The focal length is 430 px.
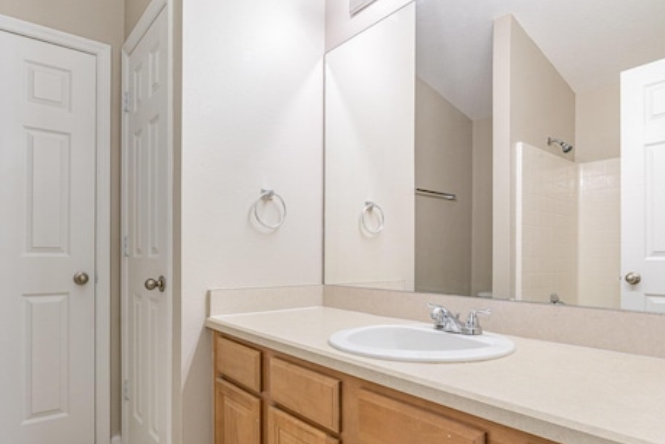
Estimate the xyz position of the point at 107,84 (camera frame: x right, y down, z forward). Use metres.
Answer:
(-1.15, -0.69, 2.23)

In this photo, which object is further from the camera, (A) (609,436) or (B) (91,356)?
(B) (91,356)

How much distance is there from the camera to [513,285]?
1.31 m

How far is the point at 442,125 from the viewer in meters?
1.60

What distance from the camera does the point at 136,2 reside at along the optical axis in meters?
2.12

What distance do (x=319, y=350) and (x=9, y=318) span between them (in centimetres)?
165

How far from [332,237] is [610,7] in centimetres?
122

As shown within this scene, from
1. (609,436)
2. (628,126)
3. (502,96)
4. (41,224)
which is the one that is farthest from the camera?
(41,224)

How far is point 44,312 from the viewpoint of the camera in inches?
77.9

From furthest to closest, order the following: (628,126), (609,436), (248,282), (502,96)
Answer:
(248,282)
(502,96)
(628,126)
(609,436)

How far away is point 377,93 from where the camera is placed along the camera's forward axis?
186cm

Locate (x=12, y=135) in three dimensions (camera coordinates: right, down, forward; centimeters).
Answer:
(-145, -39, 196)

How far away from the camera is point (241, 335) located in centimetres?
138

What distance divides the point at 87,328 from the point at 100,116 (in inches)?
41.9

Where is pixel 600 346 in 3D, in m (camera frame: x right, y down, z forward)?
(0.68, 0.32, 1.08)

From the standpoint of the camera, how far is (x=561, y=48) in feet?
4.21

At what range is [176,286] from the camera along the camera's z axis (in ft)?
5.12

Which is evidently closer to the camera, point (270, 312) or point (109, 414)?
point (270, 312)

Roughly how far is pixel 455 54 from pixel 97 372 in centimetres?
217

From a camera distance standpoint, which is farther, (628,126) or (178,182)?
(178,182)

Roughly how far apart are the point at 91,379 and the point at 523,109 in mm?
2236

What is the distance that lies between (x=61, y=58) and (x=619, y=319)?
2.50 m

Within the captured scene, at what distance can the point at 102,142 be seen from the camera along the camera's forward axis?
2189 mm
